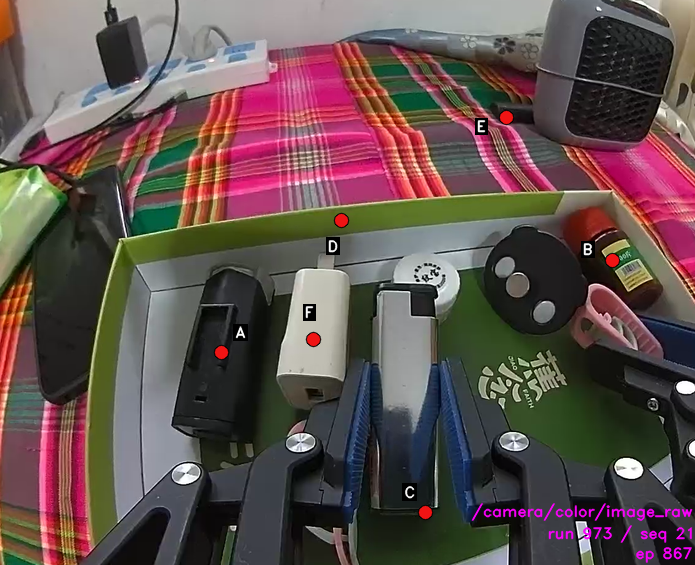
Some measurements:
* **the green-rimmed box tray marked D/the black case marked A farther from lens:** The green-rimmed box tray.
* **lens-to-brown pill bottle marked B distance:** 14.2cm.
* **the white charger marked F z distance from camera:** 11.3cm.
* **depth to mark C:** 10.1cm.
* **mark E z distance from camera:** 27.1cm.
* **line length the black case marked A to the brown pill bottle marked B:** 16.6cm.
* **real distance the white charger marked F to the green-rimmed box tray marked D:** 5.6cm.
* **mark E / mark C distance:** 28.9cm.
